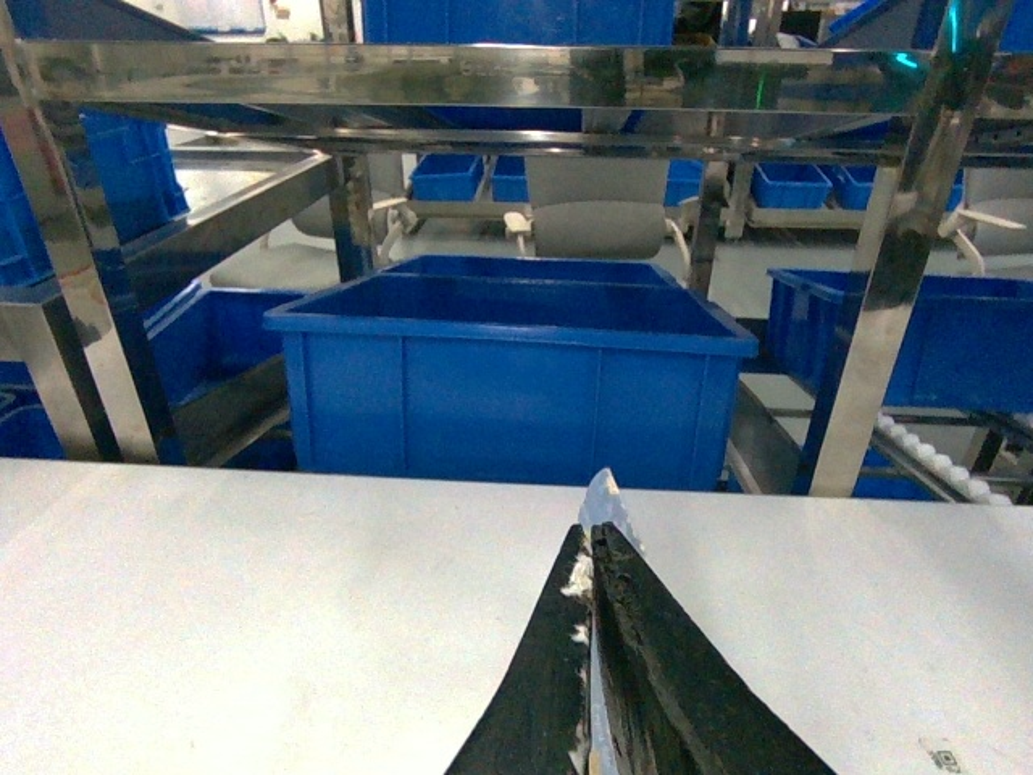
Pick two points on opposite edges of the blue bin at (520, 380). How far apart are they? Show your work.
Actual span ≈ 43.3 cm
Opposite edges: (288, 370), (735, 390)
Span in pixels = sqrt((735 - 288)^2 + (390 - 370)^2) = 447 px
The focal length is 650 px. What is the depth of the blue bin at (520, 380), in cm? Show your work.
Distance = focal length * actual span / span in pixels = 650 * 43.3 / 447 = 63.0 cm
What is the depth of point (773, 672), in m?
0.426
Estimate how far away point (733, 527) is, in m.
0.545
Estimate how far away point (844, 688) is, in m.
0.415
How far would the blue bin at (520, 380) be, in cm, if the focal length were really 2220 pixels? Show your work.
Distance = focal length * actual span / span in pixels = 2220 * 43.3 / 447 = 215.0 cm
